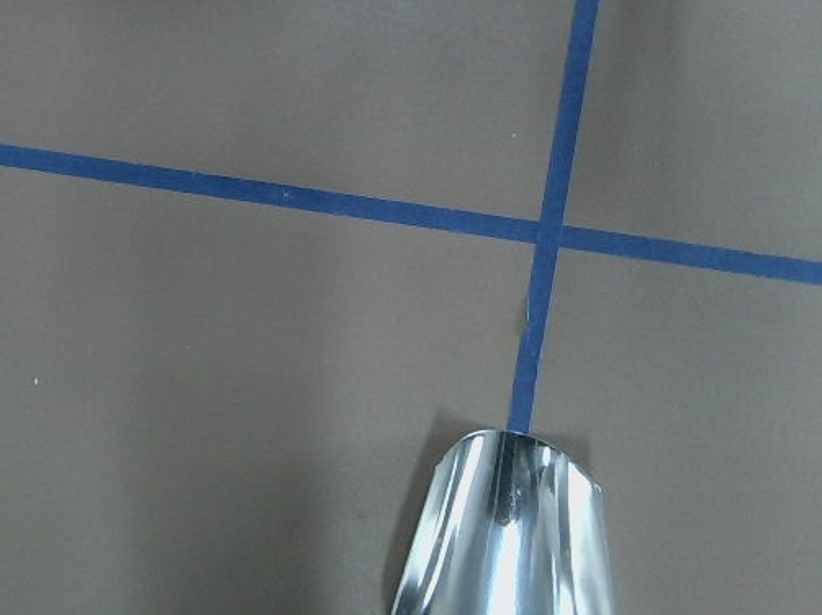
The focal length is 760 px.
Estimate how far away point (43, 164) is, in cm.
34.8
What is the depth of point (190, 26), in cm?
34.3
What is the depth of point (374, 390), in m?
0.341
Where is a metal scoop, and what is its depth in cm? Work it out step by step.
Pixel: (506, 576)
Edge pixels: (413, 546), (605, 546)
Size in pixels = 605 − 413 = 192 px
Actual size ≈ 8.2 cm
Depth = focal length × actual size / size in pixels = 760 × 8.2 / 192 = 32.5 cm
